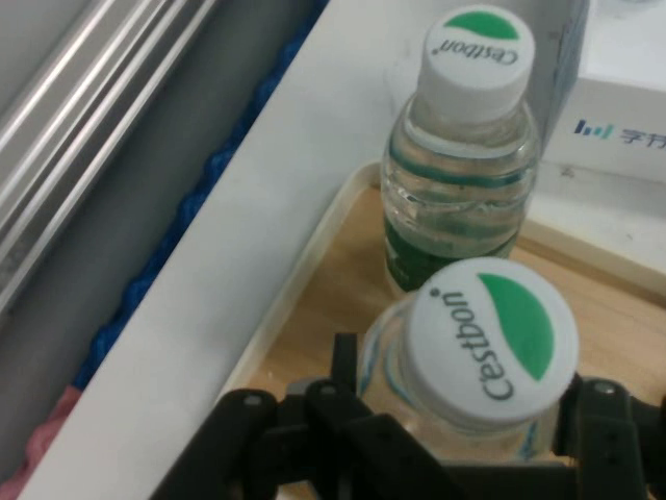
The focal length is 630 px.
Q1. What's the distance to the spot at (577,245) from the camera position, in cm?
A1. 34.7 cm

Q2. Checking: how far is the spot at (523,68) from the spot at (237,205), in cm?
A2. 23.8 cm

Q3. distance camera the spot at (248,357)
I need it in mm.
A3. 336 mm

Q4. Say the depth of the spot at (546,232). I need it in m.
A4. 0.353 m

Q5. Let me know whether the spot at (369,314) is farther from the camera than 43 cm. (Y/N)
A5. N

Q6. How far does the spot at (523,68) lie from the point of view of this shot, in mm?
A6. 170 mm

